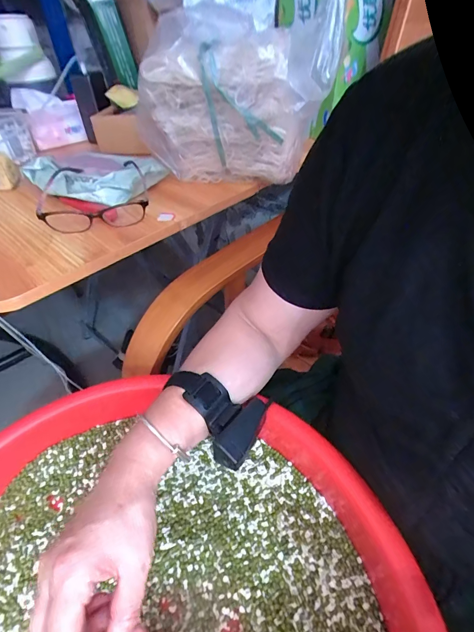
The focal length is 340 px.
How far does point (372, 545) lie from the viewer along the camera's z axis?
33.0cm

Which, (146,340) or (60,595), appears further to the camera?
(146,340)

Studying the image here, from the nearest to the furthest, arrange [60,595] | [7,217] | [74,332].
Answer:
1. [60,595]
2. [7,217]
3. [74,332]

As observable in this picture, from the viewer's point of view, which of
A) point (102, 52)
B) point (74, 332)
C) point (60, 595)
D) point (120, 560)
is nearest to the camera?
point (60, 595)

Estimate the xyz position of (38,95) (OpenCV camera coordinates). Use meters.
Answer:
(-0.465, -0.517, 0.803)

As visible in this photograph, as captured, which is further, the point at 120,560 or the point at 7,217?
the point at 7,217

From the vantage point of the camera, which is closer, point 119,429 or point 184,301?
point 119,429

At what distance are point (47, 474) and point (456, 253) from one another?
483 mm

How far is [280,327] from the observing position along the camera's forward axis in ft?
1.23

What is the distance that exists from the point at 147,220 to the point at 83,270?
0.12 metres

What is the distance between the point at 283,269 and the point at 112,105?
1.985 feet

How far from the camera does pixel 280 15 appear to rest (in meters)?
0.72

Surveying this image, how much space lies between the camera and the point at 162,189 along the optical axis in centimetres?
56.4

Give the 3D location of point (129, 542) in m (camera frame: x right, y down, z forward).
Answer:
(-0.078, 0.164, 0.248)

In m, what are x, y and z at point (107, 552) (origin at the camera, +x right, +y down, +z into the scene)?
(-0.090, 0.165, 0.238)

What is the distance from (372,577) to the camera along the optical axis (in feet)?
1.03

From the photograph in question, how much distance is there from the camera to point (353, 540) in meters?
0.33

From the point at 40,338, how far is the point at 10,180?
0.65 metres

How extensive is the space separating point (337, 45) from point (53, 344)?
1.09m

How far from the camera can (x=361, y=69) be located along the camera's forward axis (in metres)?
0.65

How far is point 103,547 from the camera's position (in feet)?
0.78

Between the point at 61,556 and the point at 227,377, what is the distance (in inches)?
7.53

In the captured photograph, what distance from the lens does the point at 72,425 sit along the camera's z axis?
0.44m
